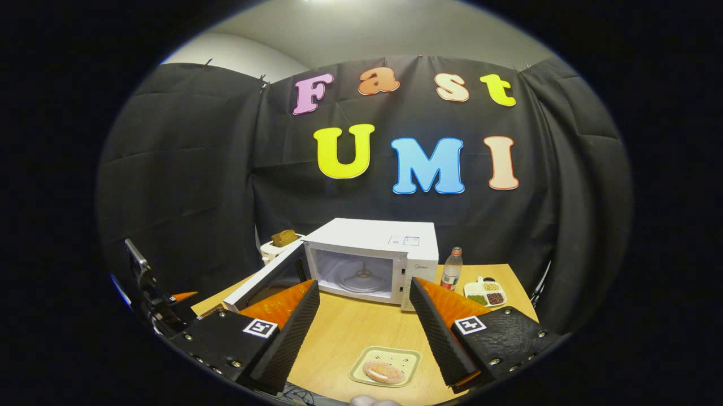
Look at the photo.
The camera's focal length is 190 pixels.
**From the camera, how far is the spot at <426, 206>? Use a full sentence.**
The range from the camera to the spot at <426, 206> is 80.9 cm.

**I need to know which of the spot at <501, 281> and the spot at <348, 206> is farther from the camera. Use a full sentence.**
Of the pair the spot at <501, 281> and the spot at <348, 206>, the one farther out is the spot at <348, 206>.

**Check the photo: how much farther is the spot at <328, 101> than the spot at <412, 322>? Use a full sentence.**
Depth-wise, the spot at <328, 101> exceeds the spot at <412, 322> by 44.5 cm.

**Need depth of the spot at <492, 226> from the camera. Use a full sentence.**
The depth at the spot at <492, 226> is 70.5 cm.

